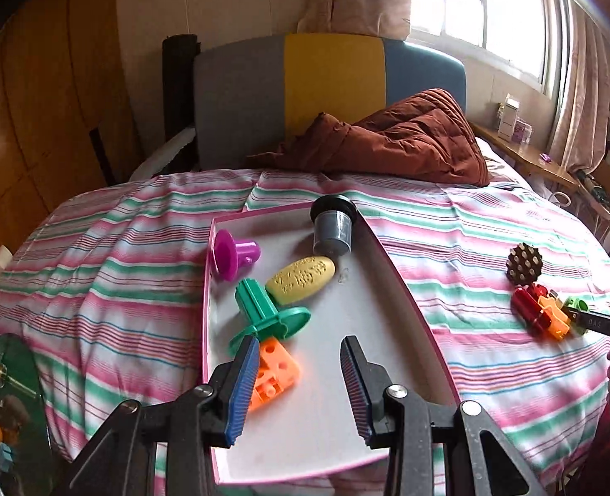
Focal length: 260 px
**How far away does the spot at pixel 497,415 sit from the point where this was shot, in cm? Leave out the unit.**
14.4

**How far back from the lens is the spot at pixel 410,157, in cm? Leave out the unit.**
42.6

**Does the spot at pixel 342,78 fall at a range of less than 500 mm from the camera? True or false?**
false

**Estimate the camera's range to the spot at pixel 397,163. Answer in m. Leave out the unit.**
0.432

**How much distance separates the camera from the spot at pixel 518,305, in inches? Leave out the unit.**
9.4

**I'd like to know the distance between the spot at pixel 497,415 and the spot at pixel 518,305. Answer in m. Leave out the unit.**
0.157

